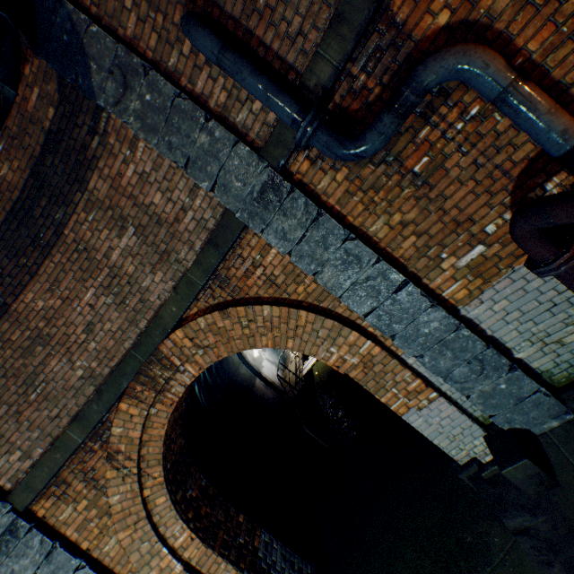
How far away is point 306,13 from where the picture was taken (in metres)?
2.47

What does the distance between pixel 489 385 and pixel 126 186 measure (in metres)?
4.98

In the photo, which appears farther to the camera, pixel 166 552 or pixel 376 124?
pixel 166 552

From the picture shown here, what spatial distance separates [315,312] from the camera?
3.54 meters

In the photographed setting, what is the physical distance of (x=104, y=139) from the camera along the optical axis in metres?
3.54

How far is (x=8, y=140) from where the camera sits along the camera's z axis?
3.75 metres

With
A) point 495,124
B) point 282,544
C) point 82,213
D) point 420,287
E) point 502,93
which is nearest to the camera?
point 502,93

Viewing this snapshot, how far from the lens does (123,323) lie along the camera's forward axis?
159 inches

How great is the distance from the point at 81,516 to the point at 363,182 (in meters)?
5.63

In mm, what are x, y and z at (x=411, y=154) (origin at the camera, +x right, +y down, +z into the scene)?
(1172, -1249, 2709)

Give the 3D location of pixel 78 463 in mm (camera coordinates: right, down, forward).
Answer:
(-2906, 2456, 4000)

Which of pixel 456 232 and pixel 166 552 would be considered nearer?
pixel 456 232

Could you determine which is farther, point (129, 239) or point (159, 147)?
point (129, 239)

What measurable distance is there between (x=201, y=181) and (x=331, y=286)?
1899mm

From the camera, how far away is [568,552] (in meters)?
2.76

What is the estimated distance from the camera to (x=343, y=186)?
304cm

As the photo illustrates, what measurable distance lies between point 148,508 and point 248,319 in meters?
3.08

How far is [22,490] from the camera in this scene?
378 cm

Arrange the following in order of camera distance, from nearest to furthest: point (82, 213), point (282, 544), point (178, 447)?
point (82, 213)
point (178, 447)
point (282, 544)

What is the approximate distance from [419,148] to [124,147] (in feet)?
11.0

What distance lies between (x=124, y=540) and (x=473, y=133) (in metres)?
6.19

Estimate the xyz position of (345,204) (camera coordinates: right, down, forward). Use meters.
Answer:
(0.64, -0.89, 3.11)

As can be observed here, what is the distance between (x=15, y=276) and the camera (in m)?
4.00
